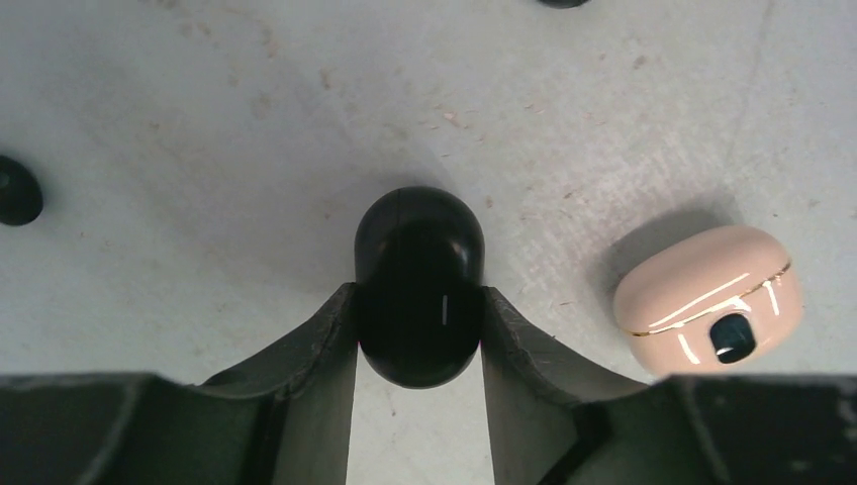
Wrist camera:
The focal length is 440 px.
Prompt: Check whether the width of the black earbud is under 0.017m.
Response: No

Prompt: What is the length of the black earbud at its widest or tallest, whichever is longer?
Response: Roughly 0.06m.

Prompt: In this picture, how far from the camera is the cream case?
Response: Depth: 0.13m.

